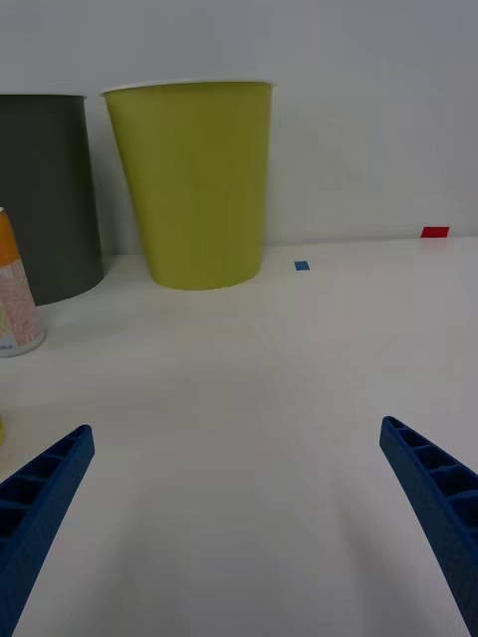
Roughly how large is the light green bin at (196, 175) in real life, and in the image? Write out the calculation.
Real size ≈ 22.9 cm
Edge pixels: (187, 82), (191, 289)
Apparent size = √((191 - 187)² + (289 - 82)²) = 207 px
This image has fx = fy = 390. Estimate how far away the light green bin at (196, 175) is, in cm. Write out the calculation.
Distance from the camera = focal length · real size / apparent size = 390 · 22.9 / 207 = 43.1 cm
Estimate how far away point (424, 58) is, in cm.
54.4
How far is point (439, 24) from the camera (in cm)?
52.7
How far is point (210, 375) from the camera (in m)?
0.334
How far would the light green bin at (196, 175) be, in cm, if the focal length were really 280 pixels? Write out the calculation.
Distance from the camera = focal length · real size / apparent size = 280 · 22.9 / 207 = 31.0 cm
